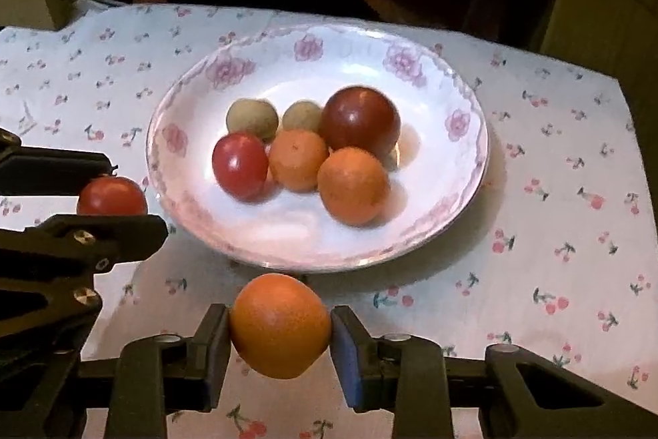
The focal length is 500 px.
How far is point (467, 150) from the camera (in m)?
0.243
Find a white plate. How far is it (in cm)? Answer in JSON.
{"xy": [465, 127], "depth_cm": 25.3}
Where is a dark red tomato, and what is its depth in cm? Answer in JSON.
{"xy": [361, 123], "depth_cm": 24.2}
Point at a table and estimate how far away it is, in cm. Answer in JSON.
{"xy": [579, 234], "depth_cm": 23.3}
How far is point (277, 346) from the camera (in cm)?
12.9
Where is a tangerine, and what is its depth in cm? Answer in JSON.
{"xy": [281, 325], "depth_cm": 13.0}
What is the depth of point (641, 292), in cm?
20.5
